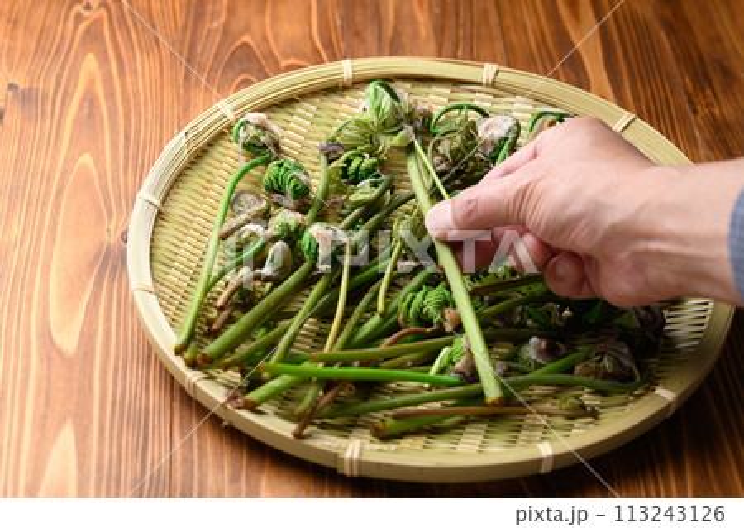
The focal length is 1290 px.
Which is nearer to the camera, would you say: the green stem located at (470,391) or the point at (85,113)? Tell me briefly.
The green stem located at (470,391) is closest.
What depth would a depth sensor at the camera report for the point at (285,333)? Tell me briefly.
Roughly 73.0 centimetres from the viewpoint.
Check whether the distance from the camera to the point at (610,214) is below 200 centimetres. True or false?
True.
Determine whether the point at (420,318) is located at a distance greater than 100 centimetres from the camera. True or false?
False.
